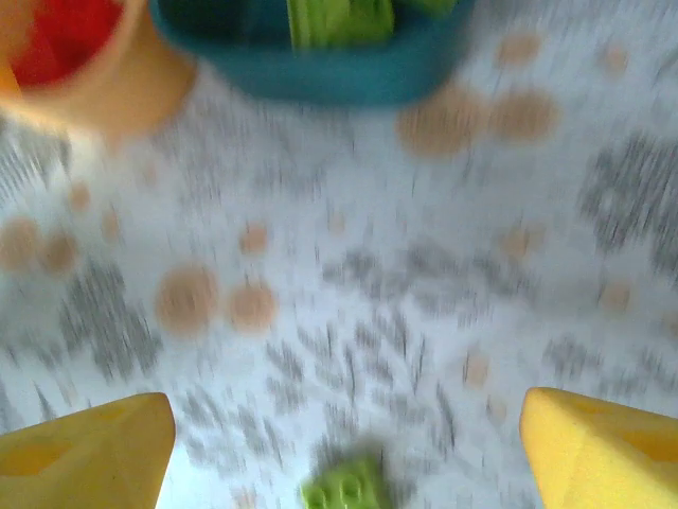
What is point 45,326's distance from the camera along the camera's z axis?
0.261 m

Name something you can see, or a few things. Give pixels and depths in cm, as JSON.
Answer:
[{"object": "small brick", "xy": [344, 489], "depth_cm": 17.3}]

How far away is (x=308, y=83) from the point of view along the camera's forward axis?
0.650ft

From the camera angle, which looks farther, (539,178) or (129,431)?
(539,178)

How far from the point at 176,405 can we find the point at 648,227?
0.251 metres

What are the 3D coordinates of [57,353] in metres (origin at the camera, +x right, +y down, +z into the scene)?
(-0.177, 0.062, 0.254)

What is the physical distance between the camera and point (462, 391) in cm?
18.9

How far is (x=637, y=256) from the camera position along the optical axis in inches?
7.17

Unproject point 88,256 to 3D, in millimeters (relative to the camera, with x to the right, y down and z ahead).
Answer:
(-163, 1, 264)

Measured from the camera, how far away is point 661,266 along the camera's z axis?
179 millimetres

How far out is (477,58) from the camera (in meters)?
0.222

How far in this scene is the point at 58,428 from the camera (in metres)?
0.073

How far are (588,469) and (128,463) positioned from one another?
0.271ft

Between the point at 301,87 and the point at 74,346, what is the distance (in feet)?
0.675

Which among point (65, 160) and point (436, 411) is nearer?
point (436, 411)

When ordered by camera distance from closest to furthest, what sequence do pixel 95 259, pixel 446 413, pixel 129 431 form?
pixel 129 431
pixel 446 413
pixel 95 259

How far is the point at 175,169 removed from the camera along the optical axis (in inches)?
10.24

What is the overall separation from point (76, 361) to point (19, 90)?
190mm
